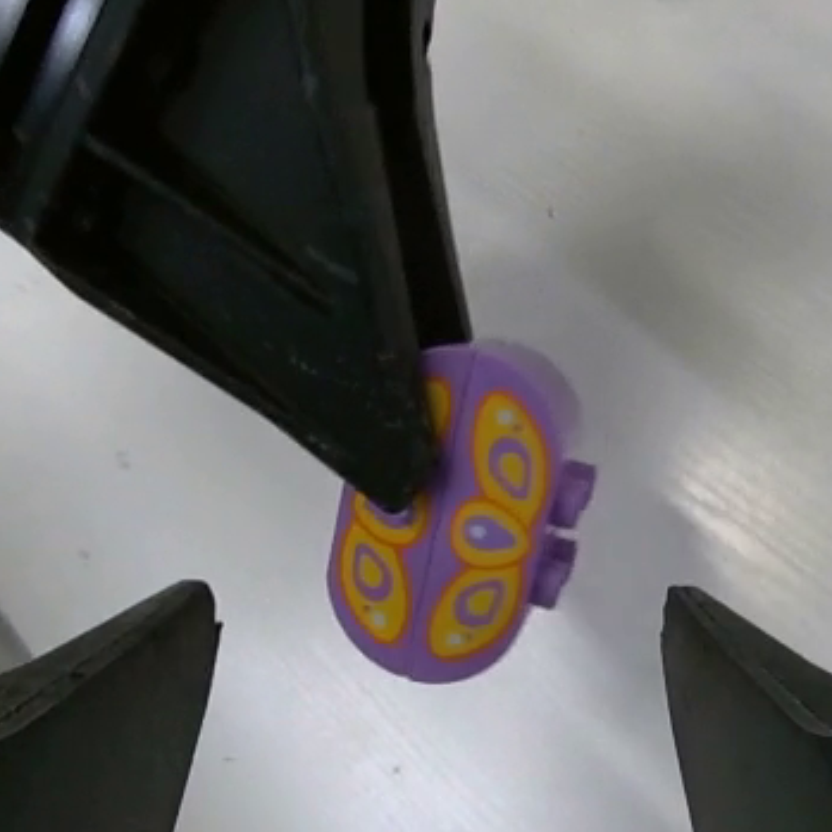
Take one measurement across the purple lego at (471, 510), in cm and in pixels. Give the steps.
True size ~ 6.4 cm
Edges: (380, 663), (555, 370)
Apparent size = sqrt((555 - 380)**2 + (663 - 370)**2) = 341 px
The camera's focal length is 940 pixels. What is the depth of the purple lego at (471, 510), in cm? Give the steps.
Depth = focal length * true size / apparent size = 940 * 6.4 / 341 = 17.6 cm
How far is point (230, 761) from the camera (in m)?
0.334
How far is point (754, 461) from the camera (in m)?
0.286
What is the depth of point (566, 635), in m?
0.297
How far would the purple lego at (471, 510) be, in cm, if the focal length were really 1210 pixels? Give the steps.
Depth = focal length * true size / apparent size = 1210 * 6.4 / 341 = 22.7 cm
